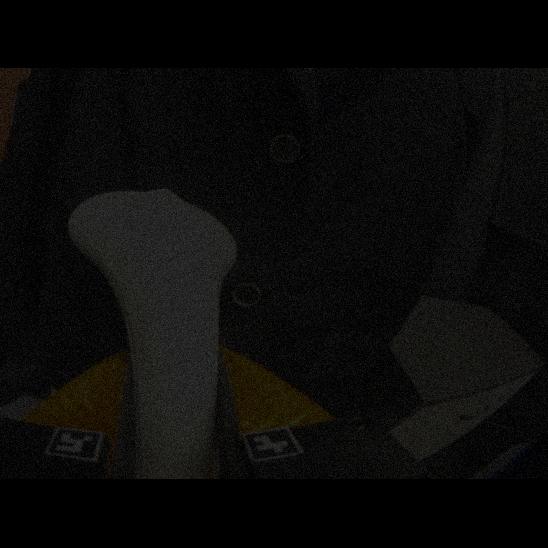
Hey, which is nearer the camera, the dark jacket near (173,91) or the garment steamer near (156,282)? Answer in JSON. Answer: {"estimate": "garment steamer"}
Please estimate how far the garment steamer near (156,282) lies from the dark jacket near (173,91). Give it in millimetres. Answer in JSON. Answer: {"estimate_mm": 157}
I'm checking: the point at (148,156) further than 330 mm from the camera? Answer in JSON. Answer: {"estimate": false}
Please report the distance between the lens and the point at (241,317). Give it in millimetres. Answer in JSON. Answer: {"estimate_mm": 253}
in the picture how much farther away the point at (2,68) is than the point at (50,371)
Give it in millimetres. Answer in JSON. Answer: {"estimate_mm": 98}
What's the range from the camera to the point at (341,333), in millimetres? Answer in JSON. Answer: {"estimate_mm": 298}
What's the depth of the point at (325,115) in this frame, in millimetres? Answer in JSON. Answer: {"estimate_mm": 208}
